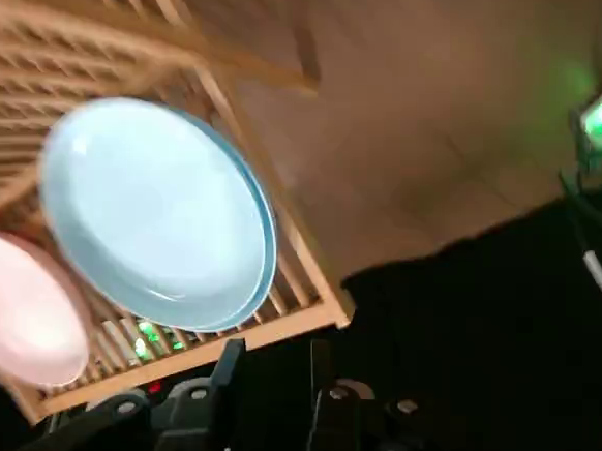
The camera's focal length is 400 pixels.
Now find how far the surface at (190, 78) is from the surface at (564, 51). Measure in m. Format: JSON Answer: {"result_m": 0.413}
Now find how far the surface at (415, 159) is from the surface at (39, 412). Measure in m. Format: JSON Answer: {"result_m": 0.582}
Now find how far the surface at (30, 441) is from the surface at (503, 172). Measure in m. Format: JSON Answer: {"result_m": 0.912}
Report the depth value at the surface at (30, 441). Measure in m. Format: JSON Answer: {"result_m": 0.708}
